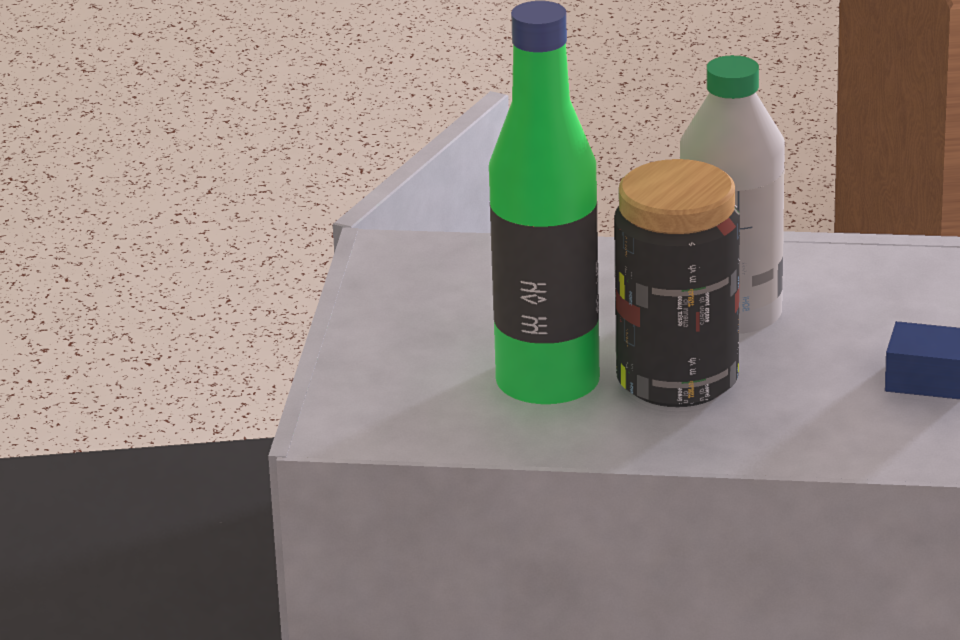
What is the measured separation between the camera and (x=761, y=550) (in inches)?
75.48

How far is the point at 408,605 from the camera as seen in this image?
6.447ft

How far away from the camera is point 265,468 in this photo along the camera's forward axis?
7.990 ft

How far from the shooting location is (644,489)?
1.906 m

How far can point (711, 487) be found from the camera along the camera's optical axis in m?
1.900

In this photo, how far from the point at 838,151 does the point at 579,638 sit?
238.6 cm

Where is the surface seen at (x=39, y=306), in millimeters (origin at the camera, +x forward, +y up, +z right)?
(4282, 17, -544)

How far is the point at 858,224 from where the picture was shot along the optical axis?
4.183 meters

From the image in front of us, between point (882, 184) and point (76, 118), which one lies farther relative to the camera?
point (76, 118)

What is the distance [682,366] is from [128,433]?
2142mm

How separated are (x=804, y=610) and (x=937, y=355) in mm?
162

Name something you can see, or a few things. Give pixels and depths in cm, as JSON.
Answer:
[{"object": "jar", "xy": [677, 282], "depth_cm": 191.4}]

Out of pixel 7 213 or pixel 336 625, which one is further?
pixel 7 213

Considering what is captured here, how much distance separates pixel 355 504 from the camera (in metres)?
1.935

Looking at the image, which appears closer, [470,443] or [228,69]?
[470,443]

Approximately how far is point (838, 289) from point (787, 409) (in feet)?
0.463

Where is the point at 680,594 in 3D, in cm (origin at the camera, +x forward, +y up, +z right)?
(193.9, -15.4, 11.2)

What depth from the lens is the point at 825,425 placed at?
1.940 metres
